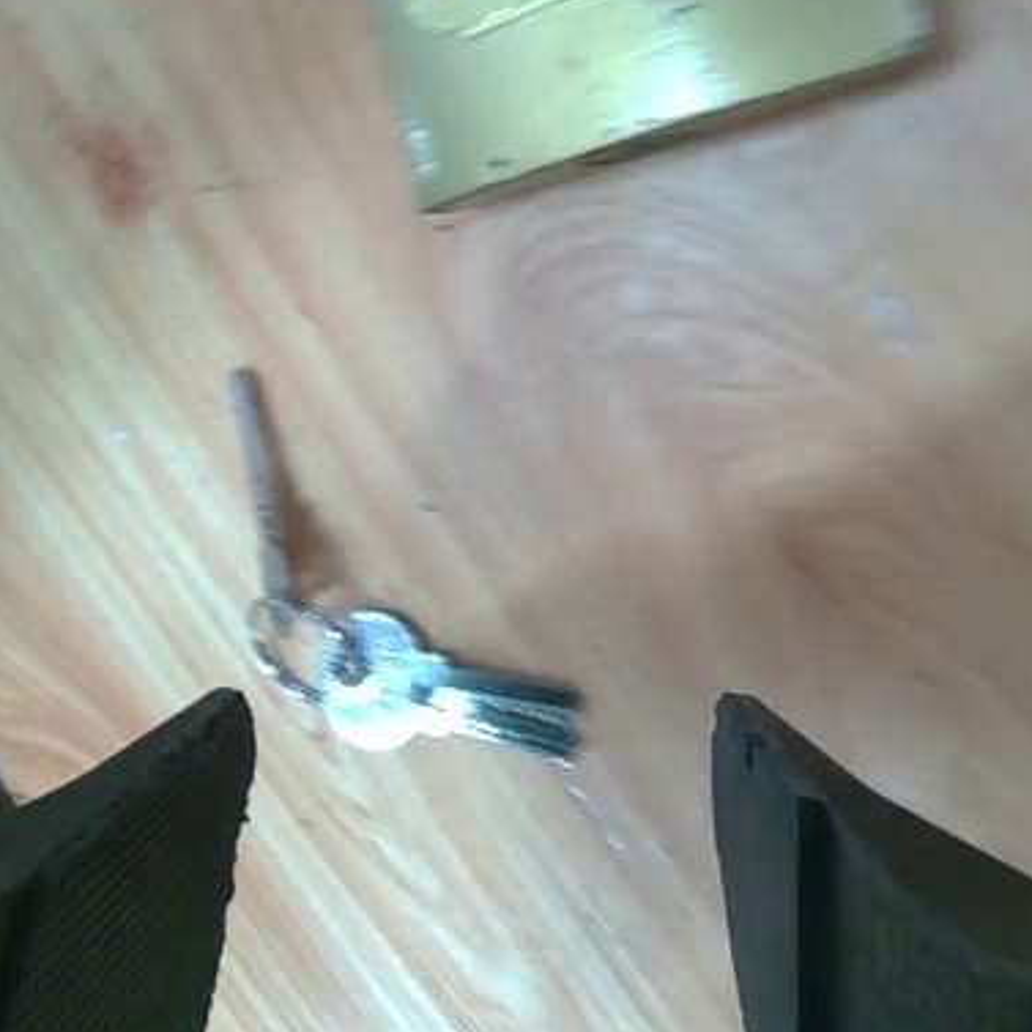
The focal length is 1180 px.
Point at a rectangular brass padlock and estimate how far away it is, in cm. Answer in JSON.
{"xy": [578, 31], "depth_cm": 14.1}
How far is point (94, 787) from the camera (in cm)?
10.9
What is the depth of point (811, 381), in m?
0.155
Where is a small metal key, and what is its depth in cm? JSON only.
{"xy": [417, 699], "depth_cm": 19.6}
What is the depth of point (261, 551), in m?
0.202
